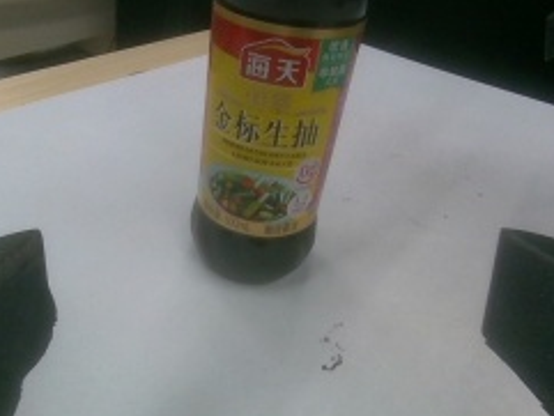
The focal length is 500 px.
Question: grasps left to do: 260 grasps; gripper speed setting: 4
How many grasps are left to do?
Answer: There are 260 grasps left to do.

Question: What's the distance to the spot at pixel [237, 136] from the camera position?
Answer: 20.5 cm.

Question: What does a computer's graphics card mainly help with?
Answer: Drawing images on the screen

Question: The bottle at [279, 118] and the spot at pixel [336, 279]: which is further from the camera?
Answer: The spot at pixel [336, 279].

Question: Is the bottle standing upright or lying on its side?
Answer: The bottle is standing upright.

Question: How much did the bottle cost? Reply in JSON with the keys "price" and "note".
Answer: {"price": null, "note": "The price can't be told from the photo."}

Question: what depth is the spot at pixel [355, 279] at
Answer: 27.3 cm.

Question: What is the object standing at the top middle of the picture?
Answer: It is a bottle of dark sauce with a yellow and red label.

